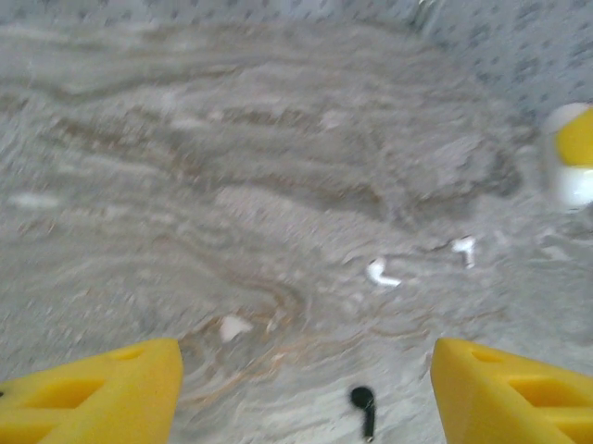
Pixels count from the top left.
Distance of the spot at pixel (571, 81) from the lens? I need it in centimetres. A rough figure will do. Digits only. 60
is the camera less than 30 centimeters away from the spot at pixel (340, 136)
Answer yes or no. No.
Is the spot at pixel (262, 138) nearer than 17 centimeters to the camera or not? Answer yes or no. No.
The spot at pixel (259, 117) vs the spot at pixel (234, 40), which is nearer the lens? spot at pixel (259, 117)
quick check: the spot at pixel (374, 401) or the spot at pixel (133, 397) closer to cam? spot at pixel (133, 397)
How far are the spot at pixel (571, 81) and the spot at pixel (262, 138) from each other? I need it in centimetres. A rough figure will do. Digits only. 55
